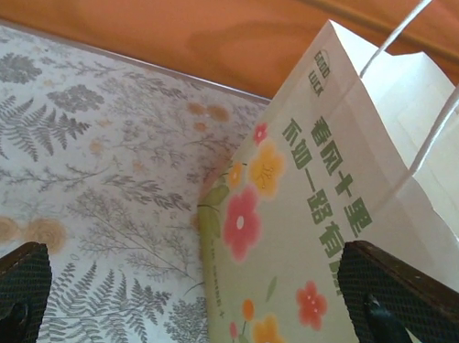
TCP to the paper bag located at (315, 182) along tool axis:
14 cm
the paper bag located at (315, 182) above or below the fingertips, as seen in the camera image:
above
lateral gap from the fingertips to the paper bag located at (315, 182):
8 cm to the right
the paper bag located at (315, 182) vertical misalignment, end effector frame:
7 cm down
